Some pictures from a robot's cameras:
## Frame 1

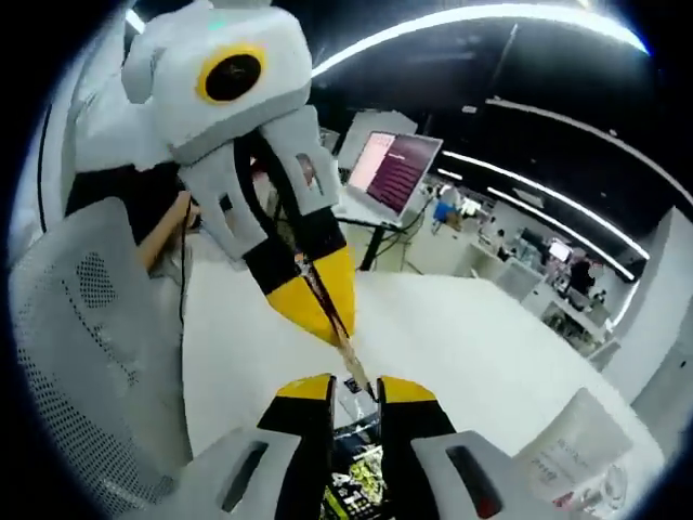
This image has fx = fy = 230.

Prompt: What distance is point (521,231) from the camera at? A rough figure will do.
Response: Somewhere near 419 centimetres.

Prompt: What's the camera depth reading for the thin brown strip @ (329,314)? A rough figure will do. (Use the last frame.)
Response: Around 11 centimetres.

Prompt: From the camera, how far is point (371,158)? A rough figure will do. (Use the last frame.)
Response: Depth: 69 centimetres.

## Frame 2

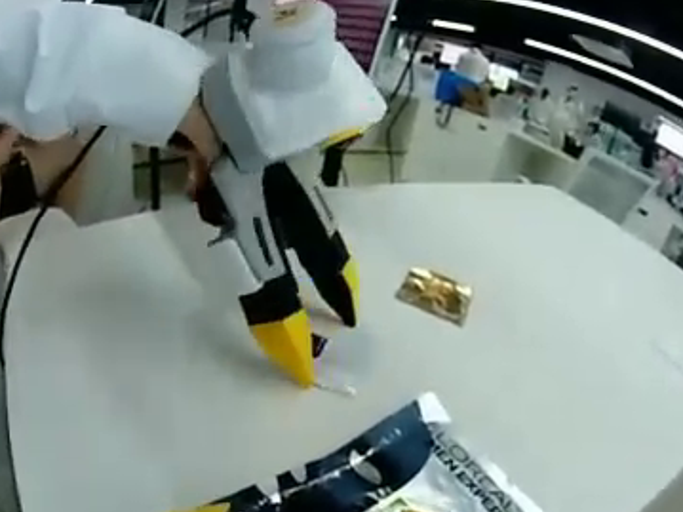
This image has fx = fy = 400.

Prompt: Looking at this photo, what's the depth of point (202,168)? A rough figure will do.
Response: I'd say 22 centimetres.

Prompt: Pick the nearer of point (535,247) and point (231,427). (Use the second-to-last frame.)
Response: Point (231,427) is the nearer one.

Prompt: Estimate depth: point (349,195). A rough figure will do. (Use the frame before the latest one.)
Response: Point (349,195) sits about 69 centimetres away.

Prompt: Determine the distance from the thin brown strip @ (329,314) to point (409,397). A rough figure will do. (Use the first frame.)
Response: Around 6 centimetres.

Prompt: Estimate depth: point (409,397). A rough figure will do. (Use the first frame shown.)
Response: Roughly 9 centimetres.

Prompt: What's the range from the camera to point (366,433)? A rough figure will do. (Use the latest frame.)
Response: 20 centimetres or so.

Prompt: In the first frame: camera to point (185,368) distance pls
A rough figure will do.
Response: That's 18 centimetres.

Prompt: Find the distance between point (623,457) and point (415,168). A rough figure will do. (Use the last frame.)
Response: It's about 293 centimetres.

